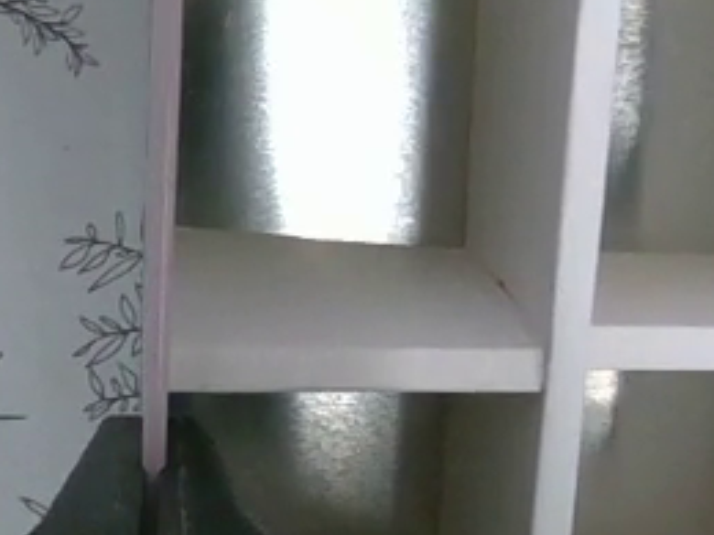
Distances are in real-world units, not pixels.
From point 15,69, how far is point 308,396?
7.1 centimetres

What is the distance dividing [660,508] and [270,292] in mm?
69

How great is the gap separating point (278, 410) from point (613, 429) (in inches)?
1.91

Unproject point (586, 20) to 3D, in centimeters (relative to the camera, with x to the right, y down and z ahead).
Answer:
(2.4, -2.7, 13.4)

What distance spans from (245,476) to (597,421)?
51 mm

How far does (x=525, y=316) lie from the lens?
145mm

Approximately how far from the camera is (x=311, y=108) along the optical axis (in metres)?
0.17

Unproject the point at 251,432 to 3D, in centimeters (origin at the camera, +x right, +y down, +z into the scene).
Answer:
(-1.6, 2.4, 16.8)

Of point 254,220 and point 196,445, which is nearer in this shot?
point 196,445

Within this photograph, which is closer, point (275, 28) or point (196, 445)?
point (196, 445)

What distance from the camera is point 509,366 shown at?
0.14 meters

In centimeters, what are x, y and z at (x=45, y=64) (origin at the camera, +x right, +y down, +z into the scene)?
(-5.1, -3.3, 18.6)

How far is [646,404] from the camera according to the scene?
0.18 metres

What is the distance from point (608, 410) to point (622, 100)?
1.76 inches

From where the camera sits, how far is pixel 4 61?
0.606 ft

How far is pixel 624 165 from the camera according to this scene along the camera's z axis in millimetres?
178

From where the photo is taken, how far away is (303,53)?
17.2cm

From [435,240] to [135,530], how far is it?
8.2 cm

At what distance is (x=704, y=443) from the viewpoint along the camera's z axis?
17.7 cm

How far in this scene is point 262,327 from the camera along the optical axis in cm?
13.5
